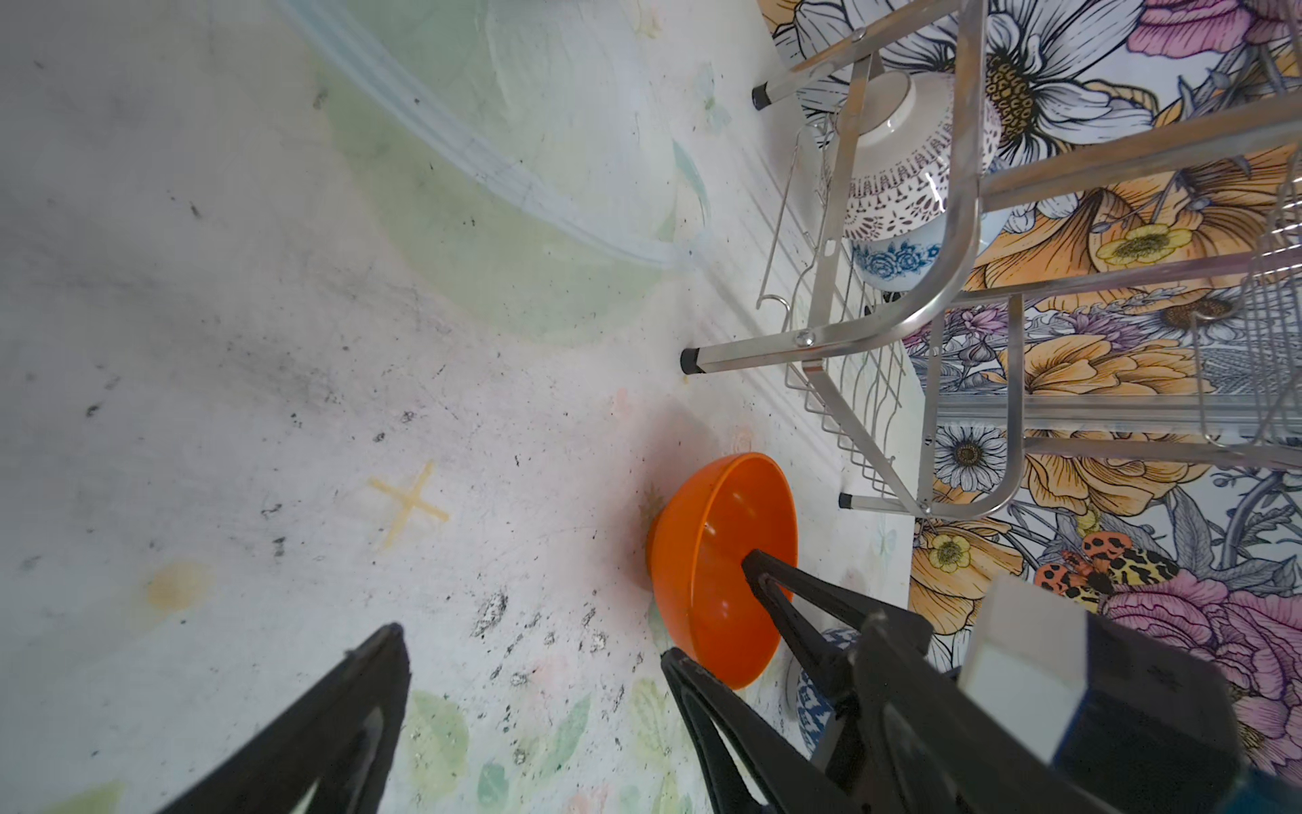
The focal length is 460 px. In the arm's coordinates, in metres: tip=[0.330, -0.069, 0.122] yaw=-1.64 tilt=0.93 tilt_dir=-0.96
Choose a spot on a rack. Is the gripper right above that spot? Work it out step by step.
Rack: pixel (811, 343)
Going straight down, the gripper lands at: (410, 552)
Error right in the picture ≈ 0.162 m
Error up in the picture ≈ 0.083 m
Picture right, in the arm's axes = (cos(yaw), sin(yaw)) = (cos(-1.64), sin(-1.64)) = (-0.069, -0.998)
Picture up, in the arm's axes = (-sin(yaw), cos(yaw)) = (0.998, -0.069)
Move = error right × picture right + error up × picture up = 0.162 × (-0.069, -0.998) + 0.083 × (0.998, -0.069) = (0.072, -0.167) m
Target = tip + move = (0.330, -0.069) + (0.072, -0.167) = (0.402, -0.236) m
Distance to move = √(0.072² + (-0.167)²) = 0.182 m
Lined up (within 0.02 m)? 0.182 ≥ 0.02, so no
